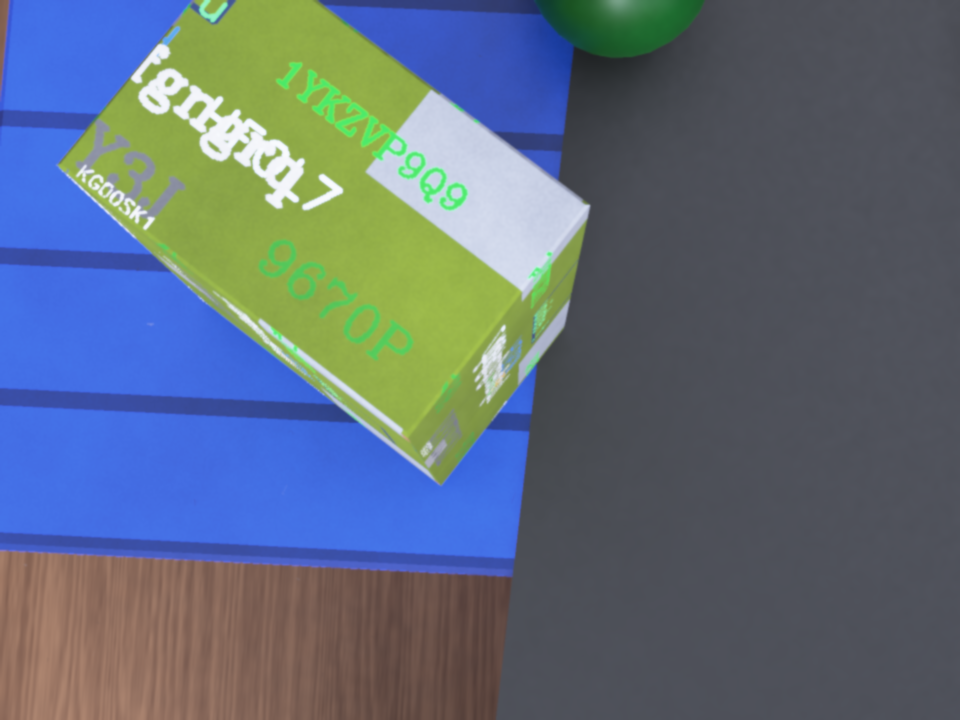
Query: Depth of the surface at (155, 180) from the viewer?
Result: Roughly 34.9 centimetres.
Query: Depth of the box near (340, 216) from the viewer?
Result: Roughly 34.8 centimetres.
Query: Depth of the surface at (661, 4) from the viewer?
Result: Roughly 48.2 centimetres.
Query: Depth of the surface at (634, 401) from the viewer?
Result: Roughly 51.3 centimetres.
